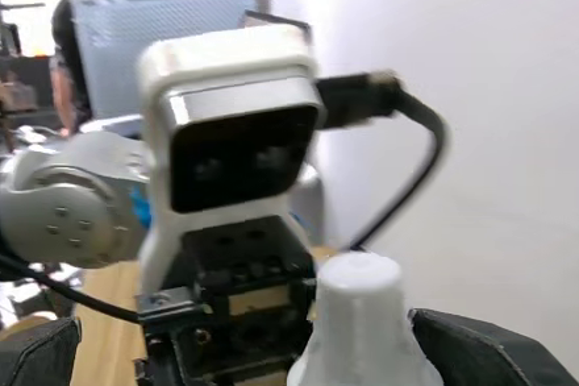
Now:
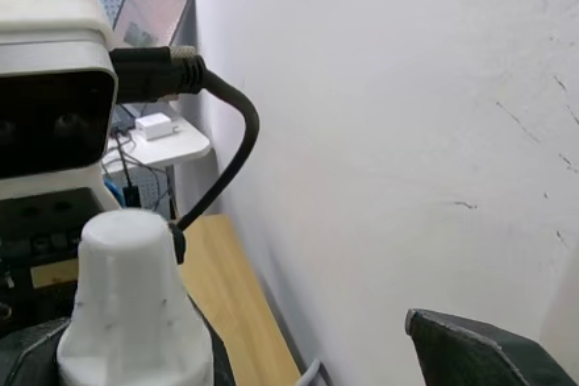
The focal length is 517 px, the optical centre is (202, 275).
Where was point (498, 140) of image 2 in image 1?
out of view
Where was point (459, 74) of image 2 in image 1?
out of view
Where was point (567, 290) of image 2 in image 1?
out of view
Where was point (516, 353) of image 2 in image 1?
on the gripper
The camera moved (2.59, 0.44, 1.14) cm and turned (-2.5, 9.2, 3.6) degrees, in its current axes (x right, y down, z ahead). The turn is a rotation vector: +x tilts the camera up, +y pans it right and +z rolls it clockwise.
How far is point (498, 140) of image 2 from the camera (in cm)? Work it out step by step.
Match in image 1: out of view, so can't triangulate
Depth by eye ≈ 20.5 cm
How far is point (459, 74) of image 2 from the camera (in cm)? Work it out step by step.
Match in image 1: out of view, so can't triangulate
Depth by eye ≈ 22.2 cm
